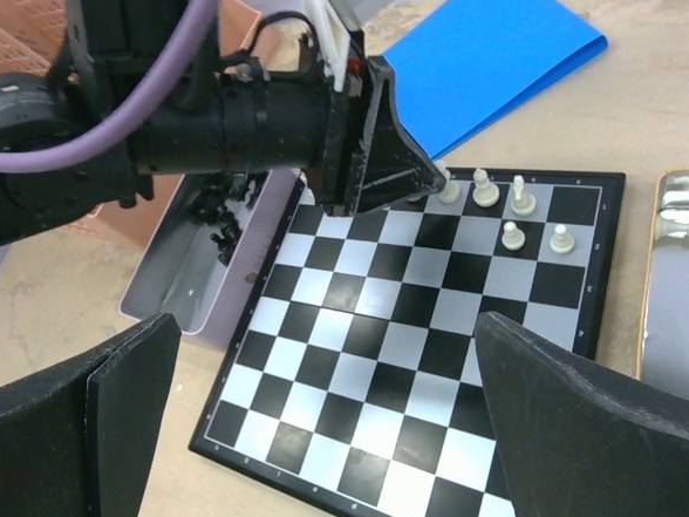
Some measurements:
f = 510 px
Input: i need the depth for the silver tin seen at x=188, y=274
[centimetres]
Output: 52.3 centimetres
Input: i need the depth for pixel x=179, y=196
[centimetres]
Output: 52.4 centimetres
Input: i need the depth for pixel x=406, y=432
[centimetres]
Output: 34.5 centimetres
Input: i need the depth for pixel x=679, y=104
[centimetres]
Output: 39.0 centimetres
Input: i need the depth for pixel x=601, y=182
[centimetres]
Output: 37.0 centimetres
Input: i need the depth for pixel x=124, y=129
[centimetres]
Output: 22.1 centimetres
